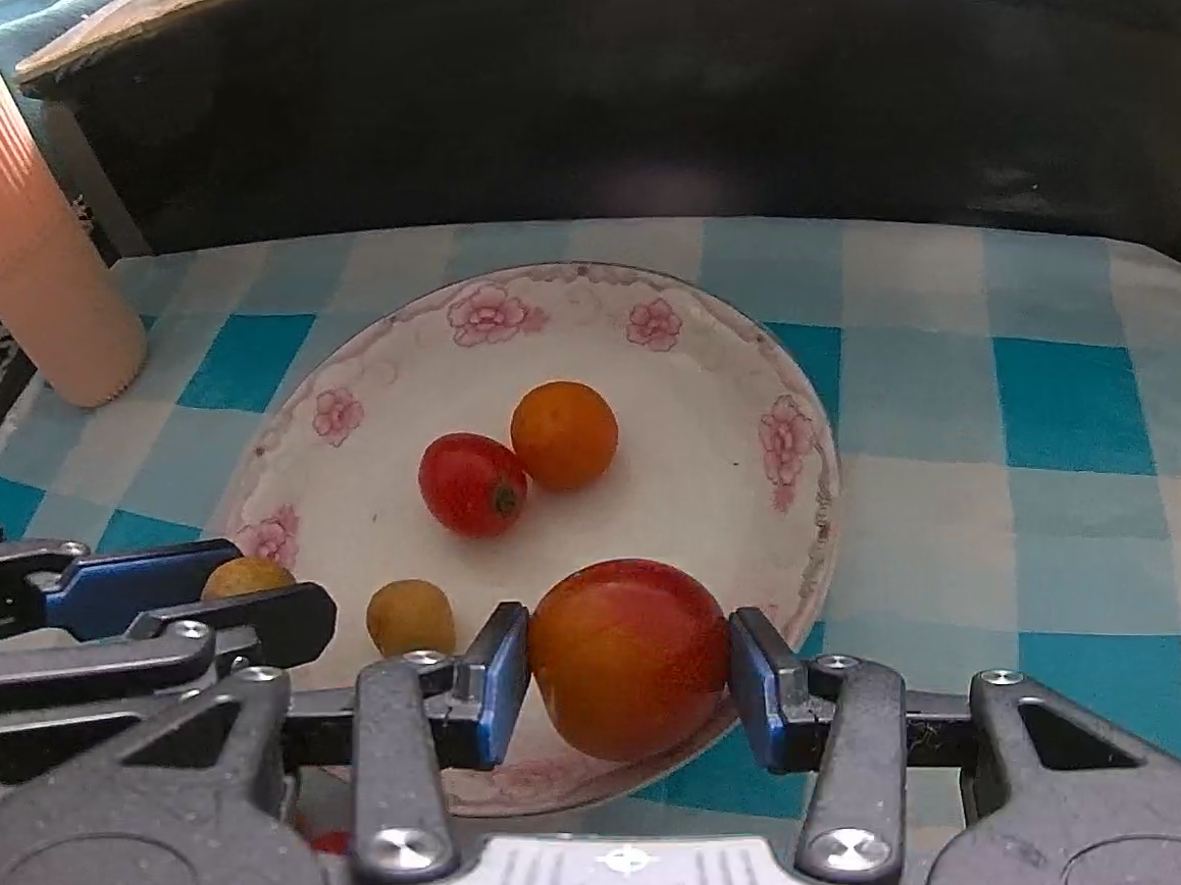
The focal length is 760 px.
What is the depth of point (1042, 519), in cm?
20.7
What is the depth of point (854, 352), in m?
0.257
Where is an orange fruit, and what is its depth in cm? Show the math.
Location: (561, 427)
Endpoints: (536, 387), (592, 480)
Span in the image = sqrt((592 - 536)^2 + (480 - 387)^2) = 109 px
True span ≈ 3.2 cm
Depth = focal length * true span / span in the image = 760 * 3.2 / 109 = 22.3 cm
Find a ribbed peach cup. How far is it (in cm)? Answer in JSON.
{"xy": [68, 341], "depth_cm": 27.5}
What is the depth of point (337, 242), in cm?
34.2
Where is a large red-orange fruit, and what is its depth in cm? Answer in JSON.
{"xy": [629, 639], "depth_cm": 12.5}
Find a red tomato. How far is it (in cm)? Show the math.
Location: (470, 478)
Endpoints: (419, 470), (524, 500)
Span in the image = sqrt((524 - 419)^2 + (500 - 470)^2) = 109 px
True span ≈ 3.2 cm
Depth = focal length * true span / span in the image = 760 * 3.2 / 109 = 22.3 cm
